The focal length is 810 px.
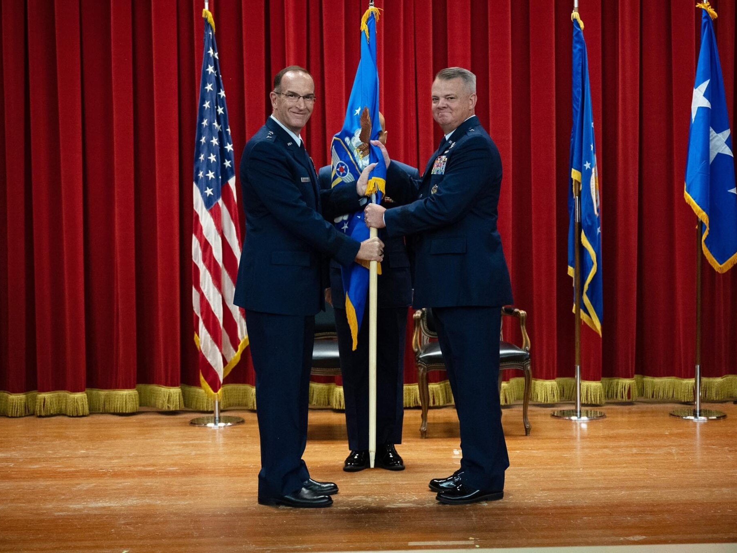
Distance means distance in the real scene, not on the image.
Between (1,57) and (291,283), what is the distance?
3.43 m

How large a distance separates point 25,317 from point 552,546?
13.4 ft

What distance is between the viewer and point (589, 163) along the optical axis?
5056mm

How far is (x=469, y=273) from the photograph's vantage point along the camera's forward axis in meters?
3.23

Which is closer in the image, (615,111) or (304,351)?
(304,351)

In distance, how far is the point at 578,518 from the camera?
9.96 feet

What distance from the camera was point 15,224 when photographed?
538 cm

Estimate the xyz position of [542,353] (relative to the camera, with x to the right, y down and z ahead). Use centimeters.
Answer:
(118, 52, 547)

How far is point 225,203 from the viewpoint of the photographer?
5.07m

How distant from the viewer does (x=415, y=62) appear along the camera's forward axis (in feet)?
18.0

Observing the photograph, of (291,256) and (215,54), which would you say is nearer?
(291,256)

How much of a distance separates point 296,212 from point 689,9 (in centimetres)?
372

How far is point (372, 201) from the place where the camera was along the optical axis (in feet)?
11.4

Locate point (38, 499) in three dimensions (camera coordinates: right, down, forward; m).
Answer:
(-1.39, 0.94, 3.43)

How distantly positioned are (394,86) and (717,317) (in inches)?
107

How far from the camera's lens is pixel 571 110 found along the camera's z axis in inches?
218

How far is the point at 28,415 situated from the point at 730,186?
480 centimetres

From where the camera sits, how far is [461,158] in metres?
3.25

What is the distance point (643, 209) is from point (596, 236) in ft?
2.47

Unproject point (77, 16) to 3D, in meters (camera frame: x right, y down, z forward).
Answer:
(-1.92, -1.72, 5.38)

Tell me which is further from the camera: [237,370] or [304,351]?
[237,370]
